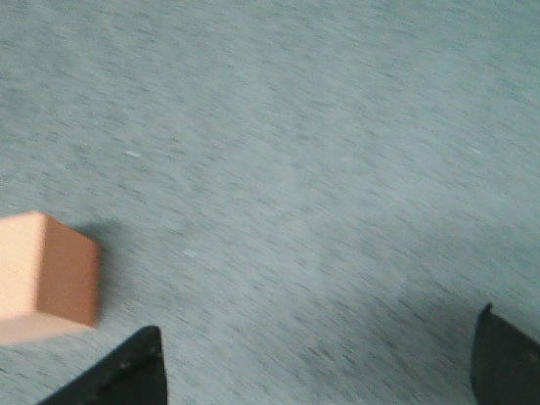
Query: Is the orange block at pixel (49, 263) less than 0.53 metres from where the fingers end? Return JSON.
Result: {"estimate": true}
